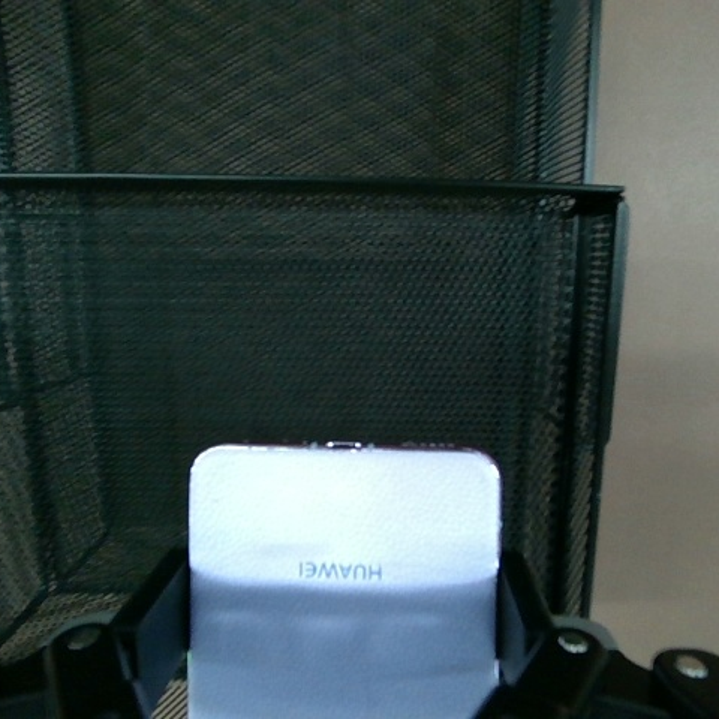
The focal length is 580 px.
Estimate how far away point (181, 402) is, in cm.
34.2
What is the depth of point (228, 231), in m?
0.33
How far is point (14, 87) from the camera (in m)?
0.26
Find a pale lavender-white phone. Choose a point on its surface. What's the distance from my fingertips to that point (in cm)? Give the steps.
Where the fingertips would meet: pixel (350, 573), depth ≈ 16.4 cm
Pale lavender-white phone: pixel (343, 562), depth ≈ 14.1 cm
Ahead = object depth − fingertip depth = 14.1 − 16.4 = -2.3 cm
Right of the fingertips ≈ 0.0 cm
Down from the fingertips ≈ -1.1 cm
Total distance = √(ahead² + right² + down²) = √((-2.3)² + 0.0² + (-1.1)²) = 2.5 cm
